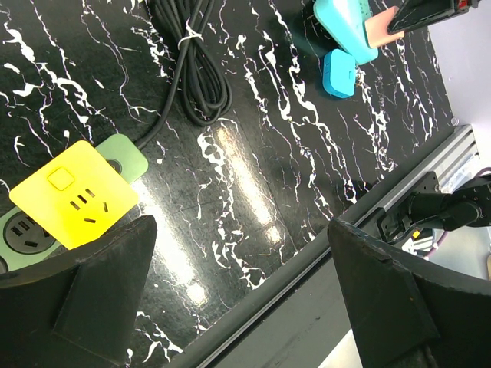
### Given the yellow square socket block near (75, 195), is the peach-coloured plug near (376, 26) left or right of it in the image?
right

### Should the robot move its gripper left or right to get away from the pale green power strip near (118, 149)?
right

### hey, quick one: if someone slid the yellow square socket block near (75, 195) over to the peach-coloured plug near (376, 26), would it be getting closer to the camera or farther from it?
farther

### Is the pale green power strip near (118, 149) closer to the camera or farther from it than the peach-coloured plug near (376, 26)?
closer

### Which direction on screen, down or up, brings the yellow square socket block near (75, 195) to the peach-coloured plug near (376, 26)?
up

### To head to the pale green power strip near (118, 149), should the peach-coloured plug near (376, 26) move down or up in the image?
down

